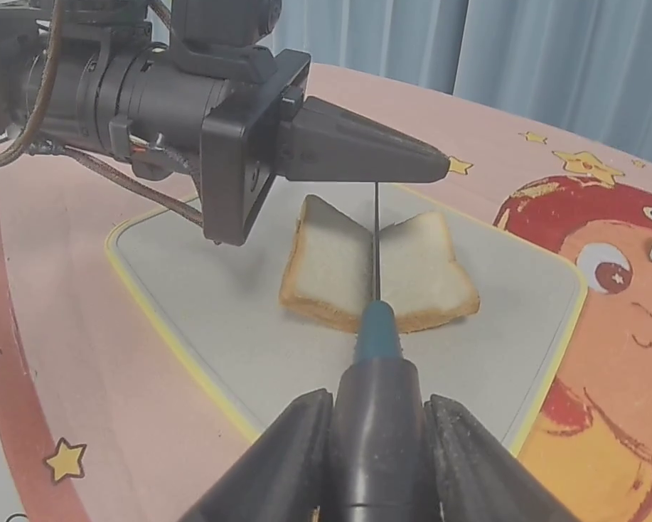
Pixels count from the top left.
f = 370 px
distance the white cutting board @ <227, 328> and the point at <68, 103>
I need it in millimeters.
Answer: My estimate is 127 mm.
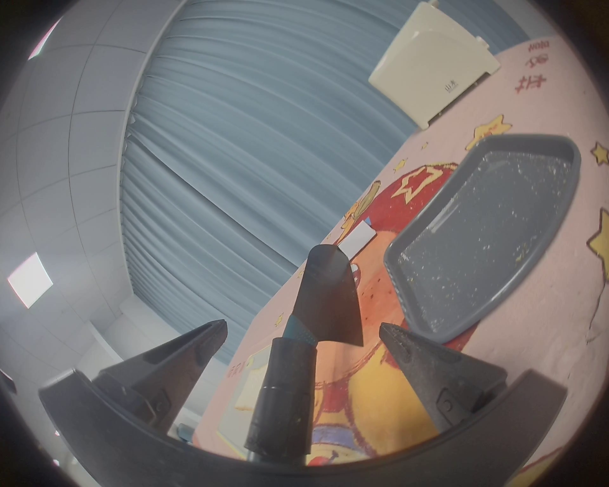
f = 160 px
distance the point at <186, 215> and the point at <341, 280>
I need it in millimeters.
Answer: My estimate is 1450 mm.
